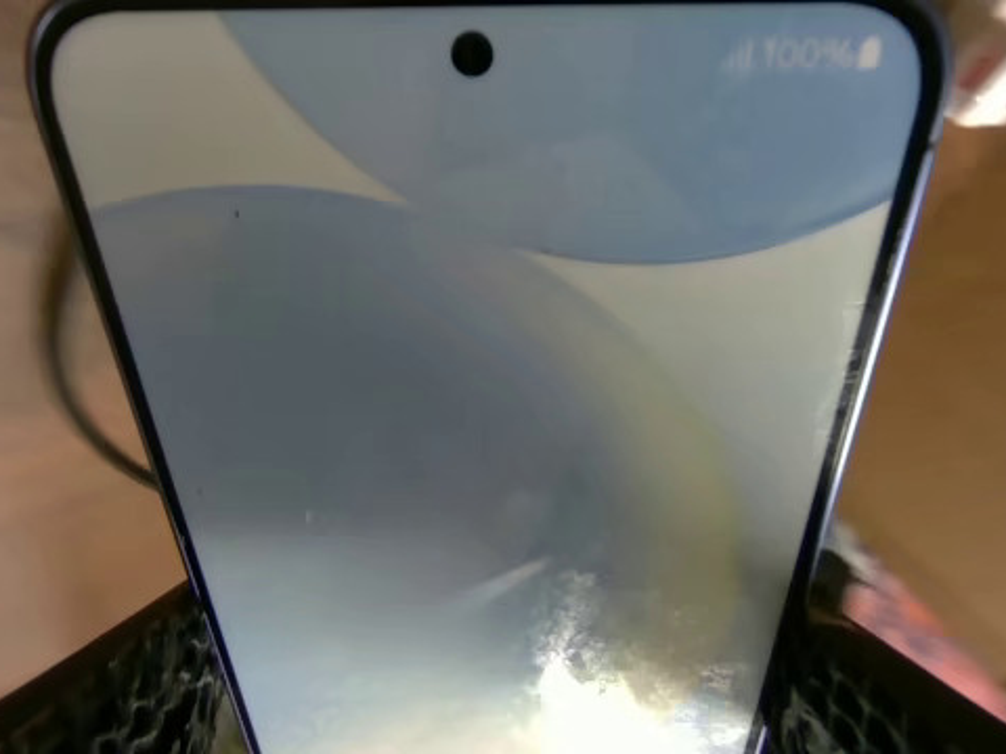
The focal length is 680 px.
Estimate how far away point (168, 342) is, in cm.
7.2
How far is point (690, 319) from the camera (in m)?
0.069
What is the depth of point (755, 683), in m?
0.092
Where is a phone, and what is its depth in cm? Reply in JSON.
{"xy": [495, 237], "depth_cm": 6.6}
